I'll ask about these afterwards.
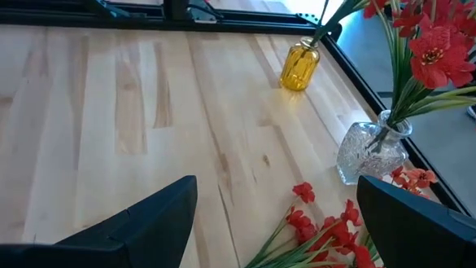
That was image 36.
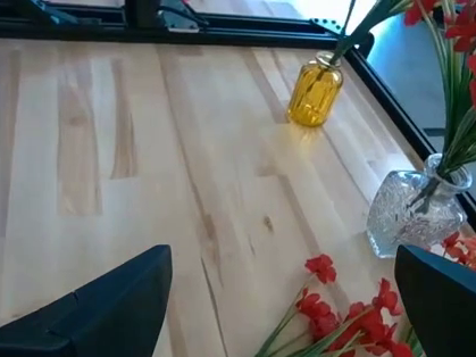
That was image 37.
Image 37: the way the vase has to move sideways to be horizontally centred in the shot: left.
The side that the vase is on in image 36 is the right.
